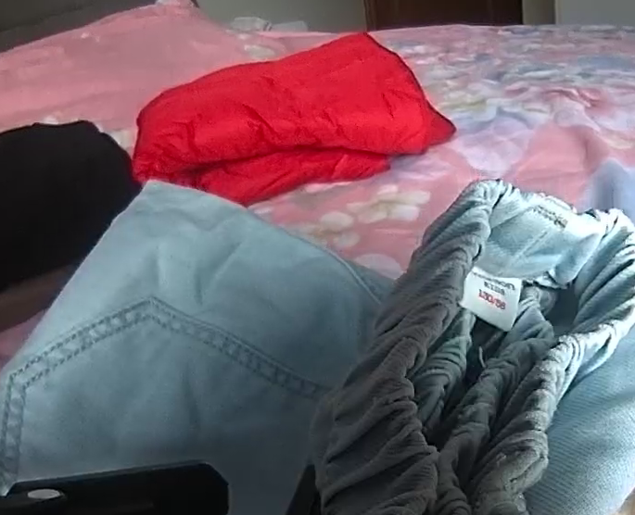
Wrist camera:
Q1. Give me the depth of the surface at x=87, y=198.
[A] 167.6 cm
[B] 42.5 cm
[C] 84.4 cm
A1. B

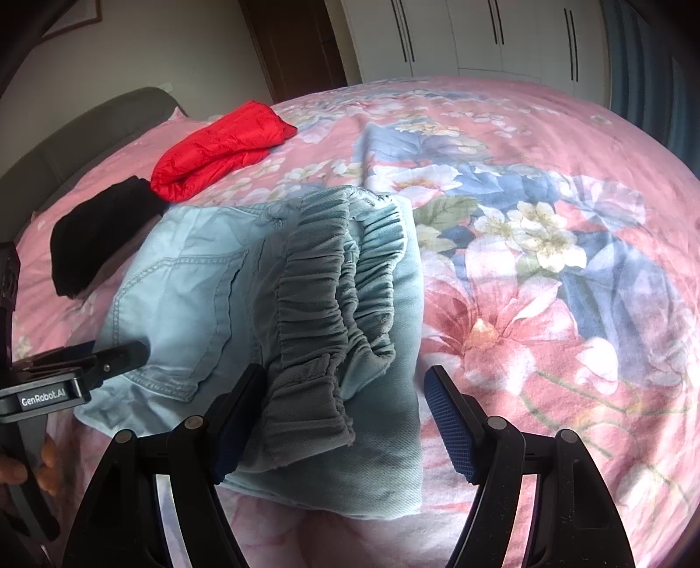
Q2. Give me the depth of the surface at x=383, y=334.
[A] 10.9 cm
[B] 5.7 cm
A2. A

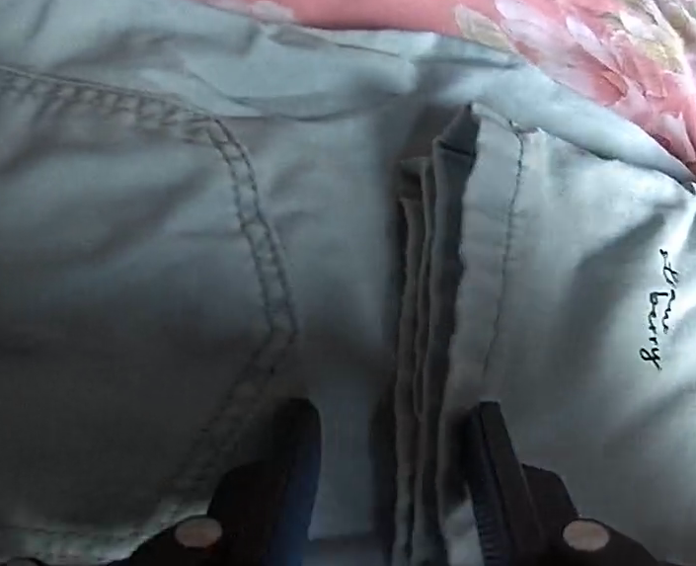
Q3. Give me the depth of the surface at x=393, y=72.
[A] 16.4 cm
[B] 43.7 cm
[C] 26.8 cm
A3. A

